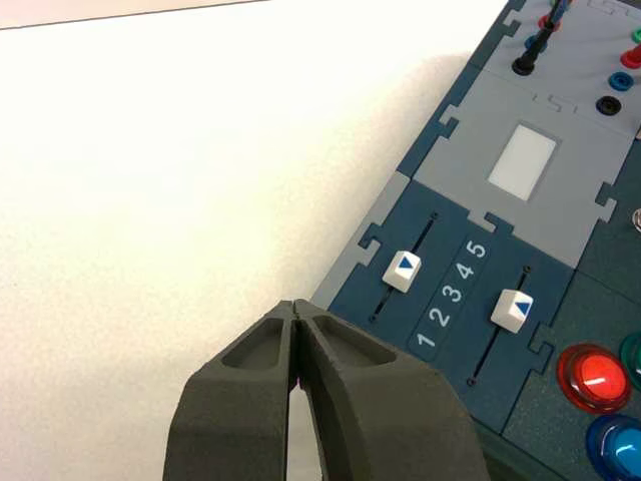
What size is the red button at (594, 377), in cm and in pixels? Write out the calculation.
Physical size ≈ 2.9 cm
Edge pixels: (563, 393), (621, 364)
Size in pixels = sqrt((621 - 563)^2 + (393 - 364)^2) = 65 px
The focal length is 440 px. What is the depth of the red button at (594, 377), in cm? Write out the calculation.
Depth = focal length * physical size / size in pixels = 440 * 2.9 / 65 = 19.6 cm
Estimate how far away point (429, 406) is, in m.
0.074
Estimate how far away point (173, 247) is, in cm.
32.8
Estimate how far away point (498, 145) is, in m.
0.258
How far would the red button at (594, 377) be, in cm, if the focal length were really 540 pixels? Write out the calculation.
Depth = focal length * physical size / size in pixels = 540 * 2.9 / 65 = 24.1 cm
